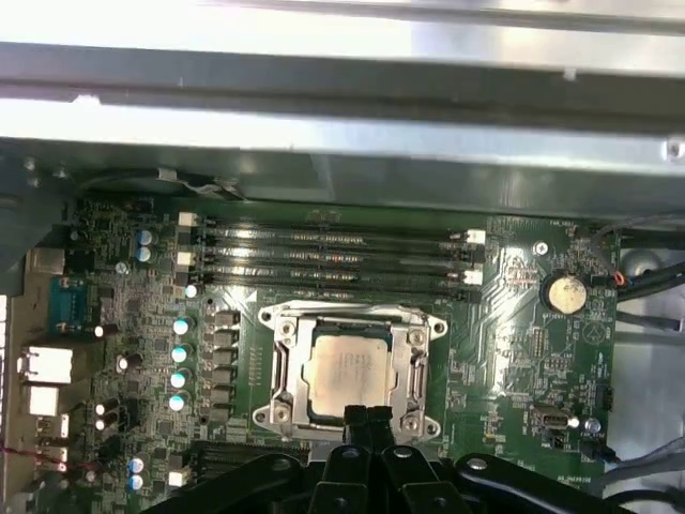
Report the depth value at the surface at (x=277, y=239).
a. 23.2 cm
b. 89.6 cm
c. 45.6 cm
a.
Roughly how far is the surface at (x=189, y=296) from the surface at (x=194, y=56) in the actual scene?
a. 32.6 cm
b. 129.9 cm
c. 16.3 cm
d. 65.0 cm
c.
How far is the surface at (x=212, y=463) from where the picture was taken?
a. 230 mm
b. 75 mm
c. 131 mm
a.
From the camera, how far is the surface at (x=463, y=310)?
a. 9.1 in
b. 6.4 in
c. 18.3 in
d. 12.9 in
a.
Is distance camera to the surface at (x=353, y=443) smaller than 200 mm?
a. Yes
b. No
a.
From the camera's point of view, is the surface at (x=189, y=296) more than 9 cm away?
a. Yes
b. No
a.
